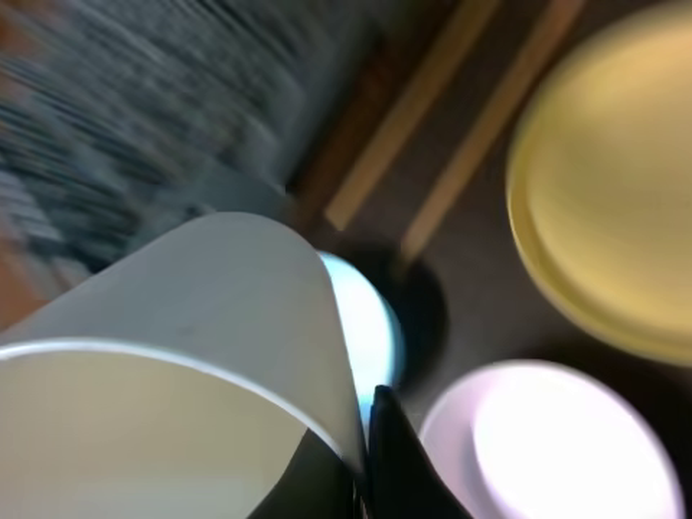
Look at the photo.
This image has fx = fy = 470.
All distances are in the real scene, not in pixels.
A straight line from pixel column 136, row 75 to pixel column 30, row 183 would be 0.168 meters long.
Between pixel column 619, row 130 and pixel column 136, row 75, the one lying at greater depth is pixel column 136, row 75.
Out of pixel column 65, row 167 and pixel column 614, row 52, the one further from the camera is pixel column 65, row 167.
Comparing how far pixel column 156, row 408 and pixel column 30, row 183 are from the camera, the nearer is pixel column 156, row 408.
